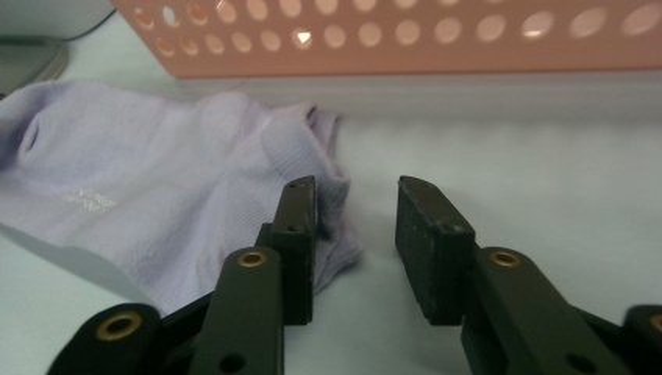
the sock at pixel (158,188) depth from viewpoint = 12 cm
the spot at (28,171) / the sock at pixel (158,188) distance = 9 cm
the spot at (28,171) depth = 16 cm
